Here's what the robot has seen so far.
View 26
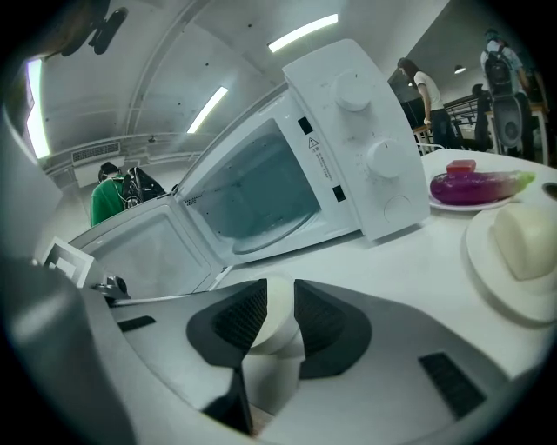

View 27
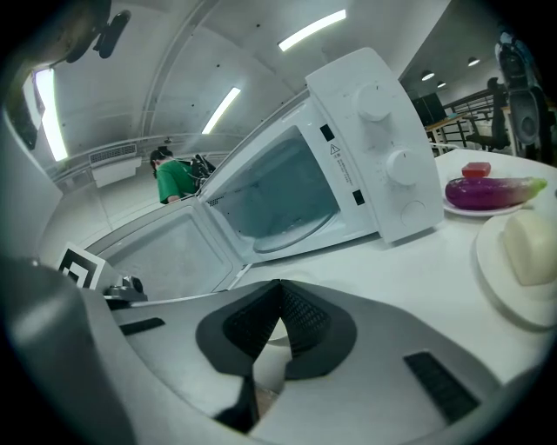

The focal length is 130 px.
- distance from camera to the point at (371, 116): 10 centimeters.
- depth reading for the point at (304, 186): 46 centimeters.
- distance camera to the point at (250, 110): 333 centimeters.
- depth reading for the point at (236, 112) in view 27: 307 centimeters.
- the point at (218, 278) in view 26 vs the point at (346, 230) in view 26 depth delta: 11 centimeters.
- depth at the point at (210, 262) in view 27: 28 centimeters.
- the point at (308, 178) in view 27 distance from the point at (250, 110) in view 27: 441 centimeters.
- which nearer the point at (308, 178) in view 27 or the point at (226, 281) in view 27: The point at (226, 281) in view 27.
